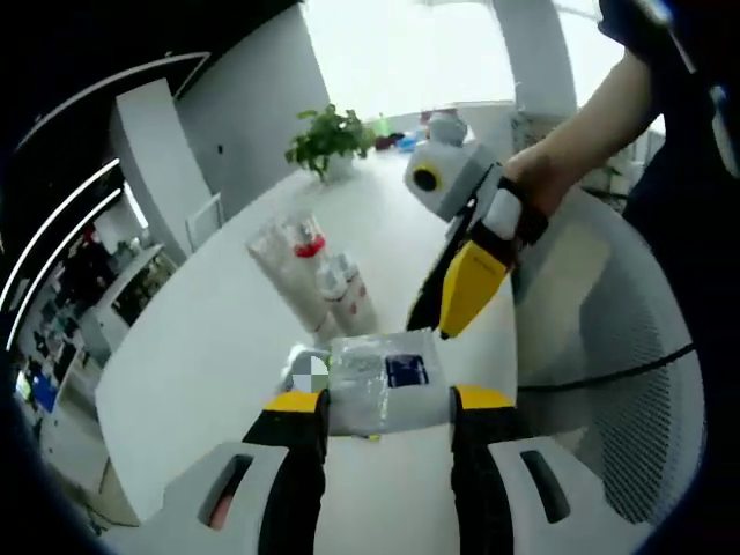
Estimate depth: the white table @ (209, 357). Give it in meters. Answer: 0.384
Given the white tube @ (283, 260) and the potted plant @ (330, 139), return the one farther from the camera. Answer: potted plant
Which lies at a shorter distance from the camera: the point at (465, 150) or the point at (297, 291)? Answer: point at (465, 150)
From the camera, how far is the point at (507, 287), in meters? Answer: 0.335
